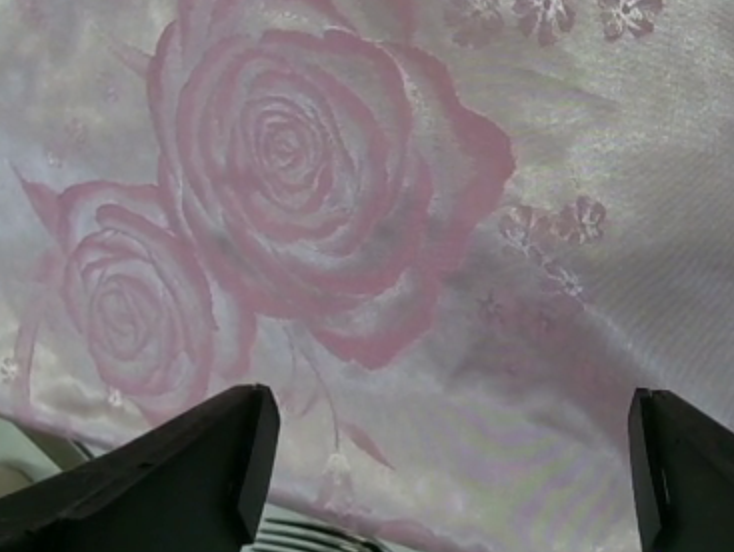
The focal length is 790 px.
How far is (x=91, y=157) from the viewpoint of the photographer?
1.022 feet

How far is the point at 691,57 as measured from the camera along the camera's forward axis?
191 millimetres

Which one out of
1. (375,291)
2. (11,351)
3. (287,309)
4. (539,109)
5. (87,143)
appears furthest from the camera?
(11,351)

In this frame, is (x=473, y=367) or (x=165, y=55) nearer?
(x=473, y=367)

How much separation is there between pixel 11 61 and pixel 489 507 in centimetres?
24.0

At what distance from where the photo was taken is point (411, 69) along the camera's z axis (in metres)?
0.229

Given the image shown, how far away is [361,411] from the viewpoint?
284 mm

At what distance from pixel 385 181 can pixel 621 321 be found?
8.3 centimetres

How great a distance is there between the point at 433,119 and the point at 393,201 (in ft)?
0.098

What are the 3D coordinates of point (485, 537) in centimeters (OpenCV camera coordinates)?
(4.1, 9.2, 27.0)

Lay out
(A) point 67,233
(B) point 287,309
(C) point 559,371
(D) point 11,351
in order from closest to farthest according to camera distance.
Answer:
(C) point 559,371, (B) point 287,309, (A) point 67,233, (D) point 11,351

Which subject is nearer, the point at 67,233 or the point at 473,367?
the point at 473,367

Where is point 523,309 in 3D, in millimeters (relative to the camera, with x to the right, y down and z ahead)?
(48, 10, 236)

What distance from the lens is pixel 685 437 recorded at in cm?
11.2

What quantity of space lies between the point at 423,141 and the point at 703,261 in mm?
88

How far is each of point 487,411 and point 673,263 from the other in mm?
82

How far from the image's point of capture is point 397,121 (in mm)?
236

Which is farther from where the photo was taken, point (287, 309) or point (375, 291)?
point (287, 309)

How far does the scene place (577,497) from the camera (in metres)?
0.248

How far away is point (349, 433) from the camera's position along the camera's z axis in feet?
0.951

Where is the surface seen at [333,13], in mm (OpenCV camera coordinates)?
(-9, -77, 235)

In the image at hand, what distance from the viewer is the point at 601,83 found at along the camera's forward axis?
0.204 m

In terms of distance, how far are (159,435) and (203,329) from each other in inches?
7.66
